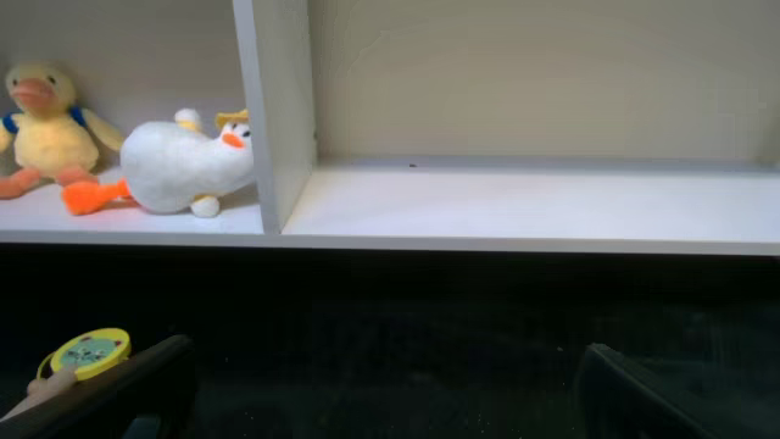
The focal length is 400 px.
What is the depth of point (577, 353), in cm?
31.2
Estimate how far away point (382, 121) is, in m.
0.46
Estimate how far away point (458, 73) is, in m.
0.43
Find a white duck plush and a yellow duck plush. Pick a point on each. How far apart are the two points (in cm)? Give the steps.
White duck plush: at (185, 168), depth ≈ 30.0 cm
Yellow duck plush: at (53, 126), depth ≈ 36.3 cm
Gap across the image ≈ 16.2 cm
Depth gap = 36.3 - 30.0 = 6.3 cm
Total distance = sqrt(gap across the image^2 + depth gap^2) = sqrt(16.2^2 + 6.3^2) = 17.4 cm
